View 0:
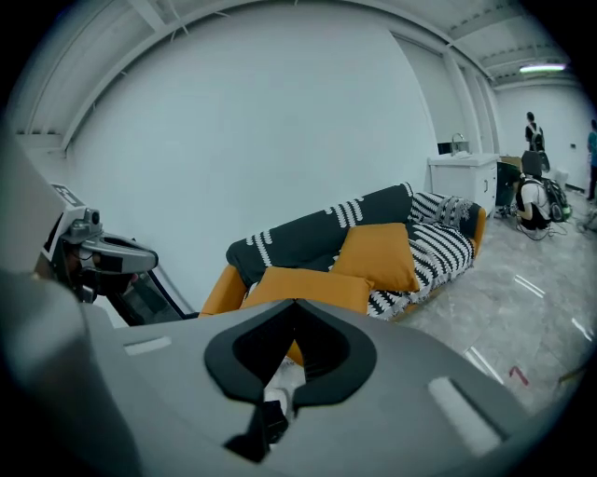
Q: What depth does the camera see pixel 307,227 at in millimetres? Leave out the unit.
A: 939
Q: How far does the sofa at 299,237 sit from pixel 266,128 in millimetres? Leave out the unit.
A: 755
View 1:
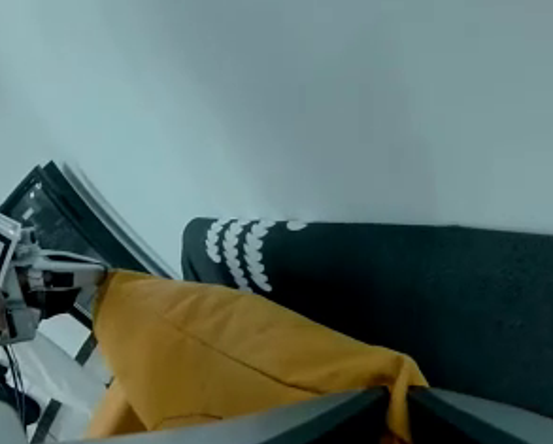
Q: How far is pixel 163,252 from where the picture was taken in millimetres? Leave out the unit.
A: 1246
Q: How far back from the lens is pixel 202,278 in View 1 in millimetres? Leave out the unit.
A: 647
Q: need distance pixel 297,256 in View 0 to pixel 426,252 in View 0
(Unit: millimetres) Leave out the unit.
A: 777
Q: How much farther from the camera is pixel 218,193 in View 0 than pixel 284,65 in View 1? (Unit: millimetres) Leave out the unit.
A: 593
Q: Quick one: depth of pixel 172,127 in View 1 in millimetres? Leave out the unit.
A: 464
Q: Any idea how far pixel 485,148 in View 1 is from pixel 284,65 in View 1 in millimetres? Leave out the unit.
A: 194
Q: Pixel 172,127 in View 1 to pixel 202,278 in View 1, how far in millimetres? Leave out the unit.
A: 319
